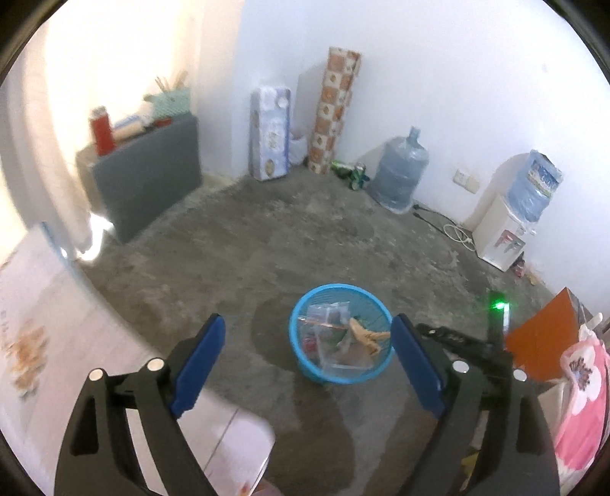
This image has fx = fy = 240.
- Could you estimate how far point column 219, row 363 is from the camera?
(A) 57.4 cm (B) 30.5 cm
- (A) 57.4 cm
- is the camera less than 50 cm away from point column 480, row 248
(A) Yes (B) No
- (B) No
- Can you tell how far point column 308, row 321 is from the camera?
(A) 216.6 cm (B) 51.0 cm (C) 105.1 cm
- (B) 51.0 cm
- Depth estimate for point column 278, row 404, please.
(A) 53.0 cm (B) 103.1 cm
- (A) 53.0 cm
